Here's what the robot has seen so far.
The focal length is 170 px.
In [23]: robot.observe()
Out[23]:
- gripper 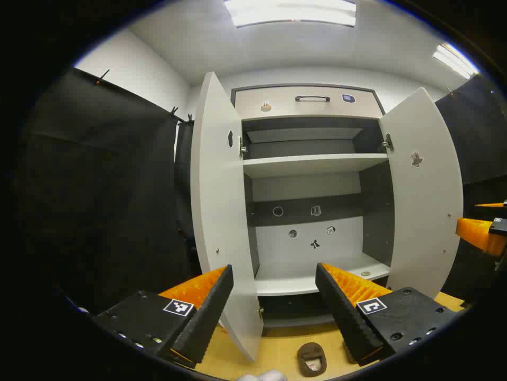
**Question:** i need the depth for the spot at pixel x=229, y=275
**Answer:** 14.2 cm

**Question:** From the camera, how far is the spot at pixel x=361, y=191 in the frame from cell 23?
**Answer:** 62.0 cm

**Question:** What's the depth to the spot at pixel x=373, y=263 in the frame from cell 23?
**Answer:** 47.6 cm

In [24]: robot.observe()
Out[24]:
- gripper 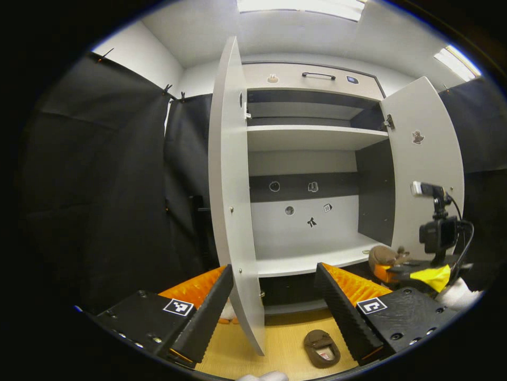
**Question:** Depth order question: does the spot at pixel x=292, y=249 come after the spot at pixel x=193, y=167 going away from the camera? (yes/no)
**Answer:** no

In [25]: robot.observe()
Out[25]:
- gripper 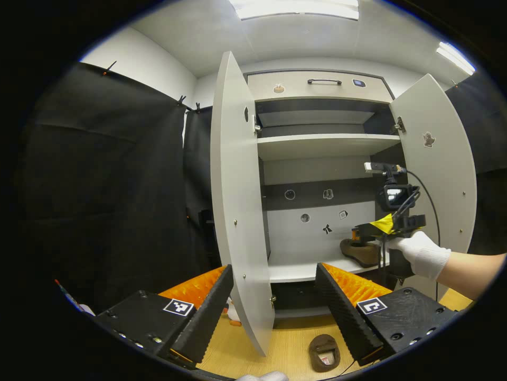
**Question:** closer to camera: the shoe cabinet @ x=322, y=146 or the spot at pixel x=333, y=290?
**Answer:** the spot at pixel x=333, y=290

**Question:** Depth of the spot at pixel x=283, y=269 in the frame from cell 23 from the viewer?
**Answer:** 60.8 cm

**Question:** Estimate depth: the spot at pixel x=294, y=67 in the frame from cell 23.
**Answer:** 171.5 cm

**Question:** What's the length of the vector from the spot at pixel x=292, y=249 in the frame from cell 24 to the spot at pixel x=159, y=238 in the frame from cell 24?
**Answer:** 71.9 cm

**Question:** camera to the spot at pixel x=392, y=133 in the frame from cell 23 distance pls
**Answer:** 34.1 cm

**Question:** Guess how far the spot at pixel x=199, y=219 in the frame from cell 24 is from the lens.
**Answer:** 94.6 cm

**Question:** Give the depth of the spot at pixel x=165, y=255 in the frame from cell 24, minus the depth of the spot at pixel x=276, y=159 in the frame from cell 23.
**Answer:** 38.6 cm

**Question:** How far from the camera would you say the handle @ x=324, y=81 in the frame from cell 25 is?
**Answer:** 40.6 cm

